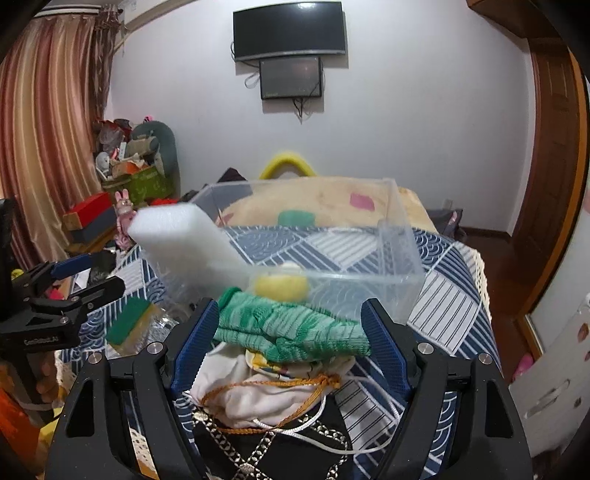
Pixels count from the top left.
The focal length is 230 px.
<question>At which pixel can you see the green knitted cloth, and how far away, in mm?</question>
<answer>(291, 328), 128 mm</answer>
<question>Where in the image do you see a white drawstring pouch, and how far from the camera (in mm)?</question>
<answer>(259, 392), 109 mm</answer>
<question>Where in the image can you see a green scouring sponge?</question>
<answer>(129, 324)</answer>
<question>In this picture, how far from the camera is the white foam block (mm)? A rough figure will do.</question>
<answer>152 mm.</answer>
